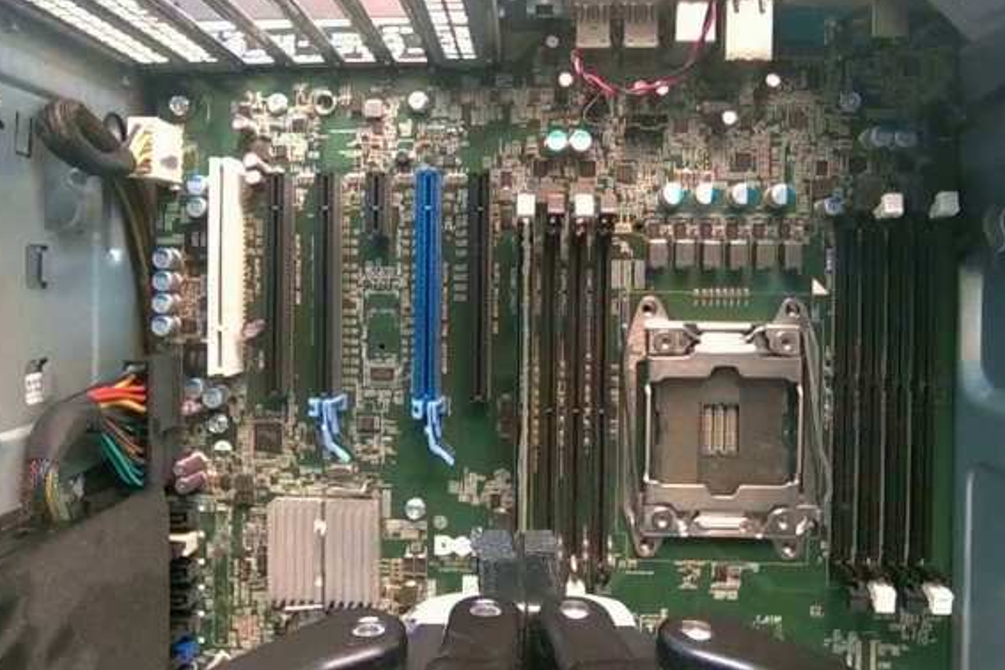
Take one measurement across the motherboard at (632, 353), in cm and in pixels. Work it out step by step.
Actual span ~ 31.8 cm
Endpoints: (165, 348), (952, 358)
Apparent span = sqrt((952 - 165)**2 + (358 - 348)**2) = 787 px
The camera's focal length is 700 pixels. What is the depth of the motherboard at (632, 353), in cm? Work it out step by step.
Depth = focal length * actual span / apparent span = 700 * 31.8 / 787 = 28.3 cm
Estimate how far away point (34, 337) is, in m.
0.23
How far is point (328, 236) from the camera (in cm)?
27.7
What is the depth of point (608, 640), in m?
0.09
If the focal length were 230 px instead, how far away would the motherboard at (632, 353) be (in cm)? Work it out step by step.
Depth = focal length * actual span / apparent span = 230 * 31.8 / 787 = 9.3 cm
